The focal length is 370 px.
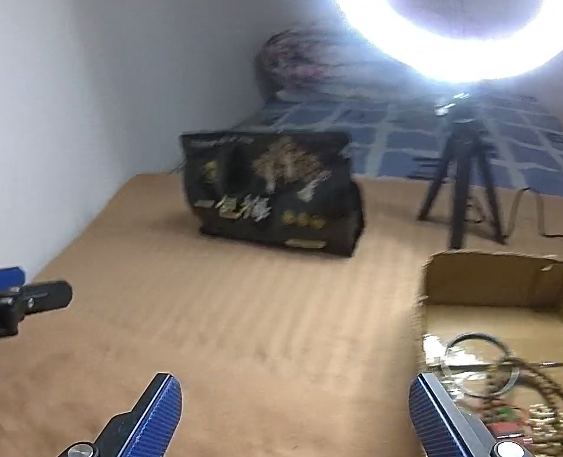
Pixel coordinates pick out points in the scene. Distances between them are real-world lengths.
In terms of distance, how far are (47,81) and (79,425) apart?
1.751 feet

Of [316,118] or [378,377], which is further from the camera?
[316,118]

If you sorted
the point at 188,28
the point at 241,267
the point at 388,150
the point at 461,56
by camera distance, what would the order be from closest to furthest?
1. the point at 461,56
2. the point at 241,267
3. the point at 388,150
4. the point at 188,28

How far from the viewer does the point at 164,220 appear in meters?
0.569

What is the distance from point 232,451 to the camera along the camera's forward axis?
9.44 inches

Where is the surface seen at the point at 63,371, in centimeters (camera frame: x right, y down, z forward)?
(-24.3, 14.7, 32.7)

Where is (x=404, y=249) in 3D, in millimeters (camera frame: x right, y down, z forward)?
(148, 23, 422)

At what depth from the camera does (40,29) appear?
1.470 ft

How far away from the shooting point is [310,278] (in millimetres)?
402

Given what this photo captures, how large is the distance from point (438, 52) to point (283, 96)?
905 mm

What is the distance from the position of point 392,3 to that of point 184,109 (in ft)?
2.134

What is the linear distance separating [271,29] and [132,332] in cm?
118.1

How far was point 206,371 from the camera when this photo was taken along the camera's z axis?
312mm

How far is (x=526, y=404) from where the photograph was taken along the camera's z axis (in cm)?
21.9

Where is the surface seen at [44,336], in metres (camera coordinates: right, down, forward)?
(-0.303, 0.125, 0.376)

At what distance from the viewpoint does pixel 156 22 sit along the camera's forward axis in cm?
70.2

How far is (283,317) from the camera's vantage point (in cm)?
35.7

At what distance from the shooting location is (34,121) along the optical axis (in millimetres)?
483

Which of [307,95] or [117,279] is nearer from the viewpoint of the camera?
[117,279]

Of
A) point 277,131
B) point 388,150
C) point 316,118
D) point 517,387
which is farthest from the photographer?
point 316,118

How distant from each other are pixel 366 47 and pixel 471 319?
93.7 cm

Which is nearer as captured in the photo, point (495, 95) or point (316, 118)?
point (316, 118)

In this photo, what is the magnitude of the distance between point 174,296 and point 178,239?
0.124 meters
